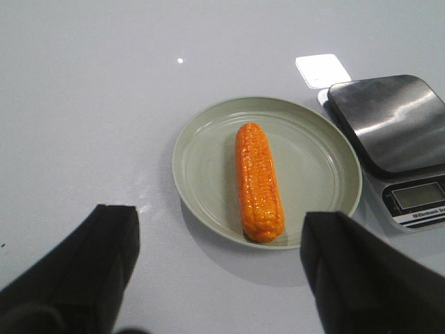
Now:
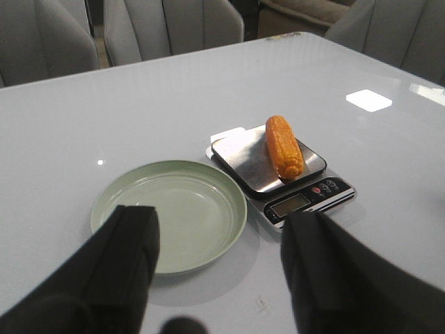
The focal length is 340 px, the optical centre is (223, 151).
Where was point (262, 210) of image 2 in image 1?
[380, 193]
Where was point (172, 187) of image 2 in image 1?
[269, 132]
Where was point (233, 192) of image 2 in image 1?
[345, 158]
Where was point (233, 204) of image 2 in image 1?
[341, 174]
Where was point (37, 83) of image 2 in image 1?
out of view
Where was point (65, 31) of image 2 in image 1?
out of view
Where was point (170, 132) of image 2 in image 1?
[274, 57]
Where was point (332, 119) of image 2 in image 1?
out of view
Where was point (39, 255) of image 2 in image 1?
[114, 177]
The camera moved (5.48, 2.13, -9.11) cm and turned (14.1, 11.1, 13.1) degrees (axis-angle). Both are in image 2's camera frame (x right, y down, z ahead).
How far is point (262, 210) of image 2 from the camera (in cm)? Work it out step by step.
In image 1: (380, 193)
Lens distortion: small
Without the rotation = (380, 193) rotated by (-14.1, -11.1, -13.1) degrees = (326, 246)
Parallax in x = 326 - 262 = 64 px
Pixels from centre = 326 - 223 = 103 px
Depth = (focal length * move right - pixels from centre * move ahead) / parallax = (340 * 5.48 - 103 * (-9.11)) / 64 = (1863.2 - (-938.33)) / 64 = 2801.53 / 64 = 43.8 cm
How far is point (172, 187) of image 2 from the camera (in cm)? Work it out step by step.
In image 1: (269, 132)
Lens distortion: small
Without the rotation = (269, 132) rotated by (-14.1, -11.1, -13.1) degrees = (207, 213)
Parallax in x = 207 - 172 = 35 px
Pixels from centre = 207 - 223 = -16 px
Depth = (focal length * move right - pixels from centre * move ahead) / parallax = (340 * 5.48 - (-16) * (-9.11)) / 35 = (1863.2 - 145.76) / 35 = 1717.44 / 35 = 49.1 cm
